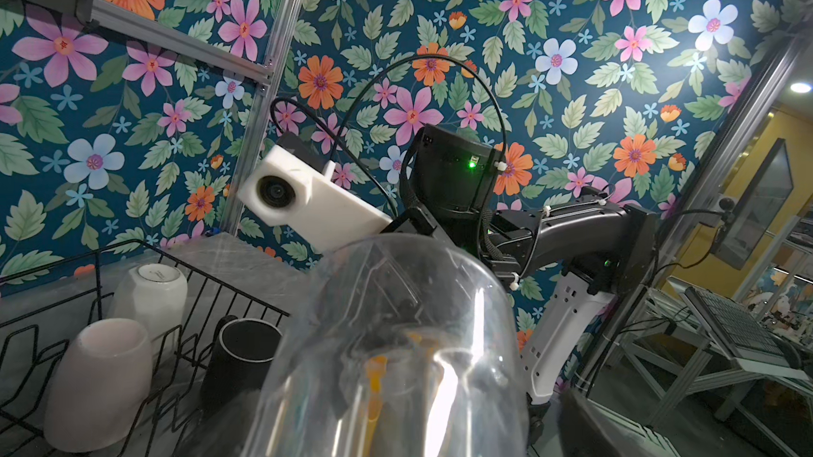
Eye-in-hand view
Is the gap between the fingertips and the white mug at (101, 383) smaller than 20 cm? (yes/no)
no
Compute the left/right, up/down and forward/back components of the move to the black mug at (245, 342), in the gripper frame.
left: 20.7 cm, down: 22.0 cm, forward: 24.5 cm
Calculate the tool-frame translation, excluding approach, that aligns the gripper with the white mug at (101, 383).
left: 29.7 cm, down: 18.0 cm
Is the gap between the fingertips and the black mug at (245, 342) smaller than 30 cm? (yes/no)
no
